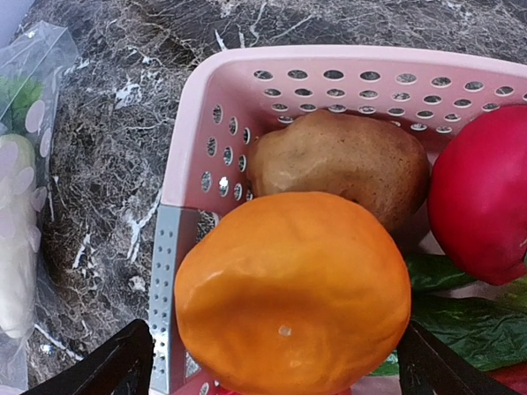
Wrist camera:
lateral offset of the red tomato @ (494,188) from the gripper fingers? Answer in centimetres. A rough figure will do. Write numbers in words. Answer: Eight centimetres right
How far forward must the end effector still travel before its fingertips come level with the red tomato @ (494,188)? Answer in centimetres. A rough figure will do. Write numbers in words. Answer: Two centimetres
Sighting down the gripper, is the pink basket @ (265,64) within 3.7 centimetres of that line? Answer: No
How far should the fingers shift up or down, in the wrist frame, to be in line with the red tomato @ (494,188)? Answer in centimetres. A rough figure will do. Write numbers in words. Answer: Five centimetres up
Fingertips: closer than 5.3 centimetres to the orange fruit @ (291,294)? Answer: Yes
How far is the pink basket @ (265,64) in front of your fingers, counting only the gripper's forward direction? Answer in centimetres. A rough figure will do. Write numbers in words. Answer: Six centimetres
